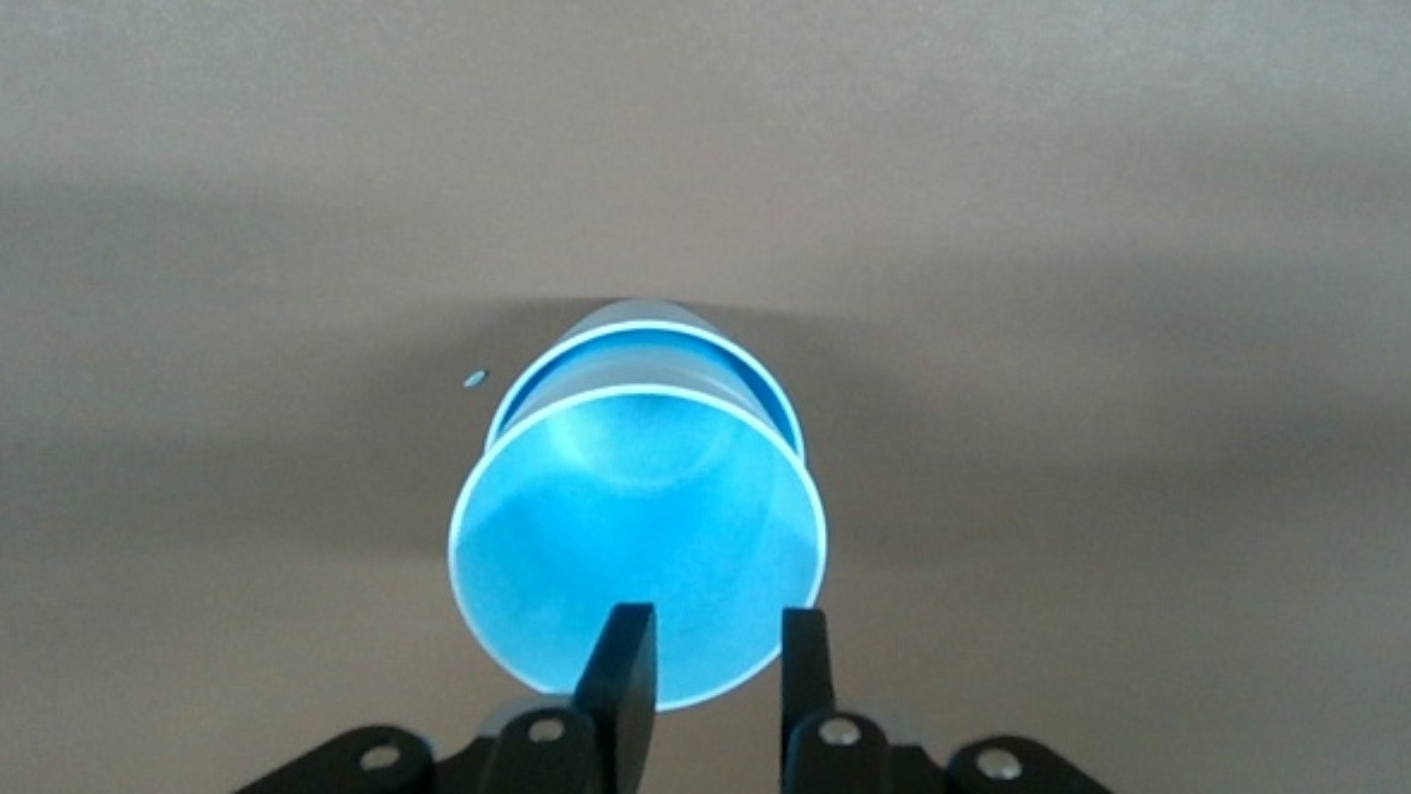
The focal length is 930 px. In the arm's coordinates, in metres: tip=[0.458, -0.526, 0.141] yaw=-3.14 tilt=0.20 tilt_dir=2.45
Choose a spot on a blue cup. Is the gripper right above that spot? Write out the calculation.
Blue cup: pixel (641, 476)
Where the gripper would land: (676, 448)
Error right in the image ≈ -0.012 m
Error up in the image ≈ -0.009 m
Image right, in the arm's axes = (cos(yaw), sin(yaw)) = (cos(-3.14), sin(-3.14)) = (-1.000, -0.002)
Image up, in the arm's axes = (-sin(yaw), cos(yaw)) = (0.002, -1.000)
Move = error right × image right + error up × image up = -0.012 × (-1.000, -0.002) + (-0.009) × (0.002, -1.000) = (0.012, 0.009) m
Goal = tip + move = (0.458, -0.526) + (0.012, 0.009) = (0.470, -0.517) m
Distance to move = √(0.012² + 0.009²) = 0.015 m
Lined up (within 0.02 m)? 0.015 < 0.02, so yes
